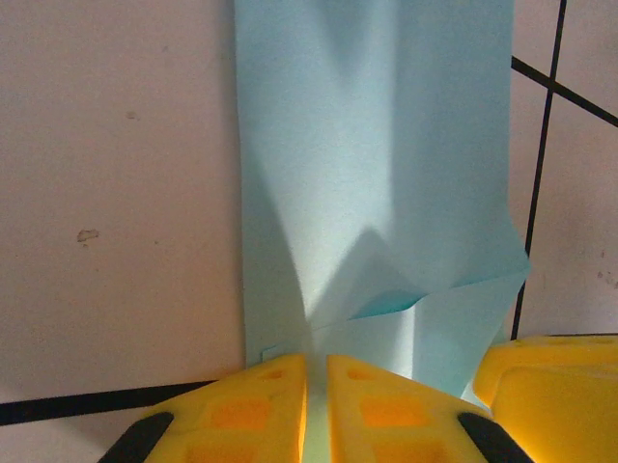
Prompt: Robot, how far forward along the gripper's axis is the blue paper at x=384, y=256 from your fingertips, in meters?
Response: 0.022m.

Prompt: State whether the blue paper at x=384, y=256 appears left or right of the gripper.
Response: Right.

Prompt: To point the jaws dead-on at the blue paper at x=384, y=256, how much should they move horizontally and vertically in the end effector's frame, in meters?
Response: 0.020m right, 0.020m up.

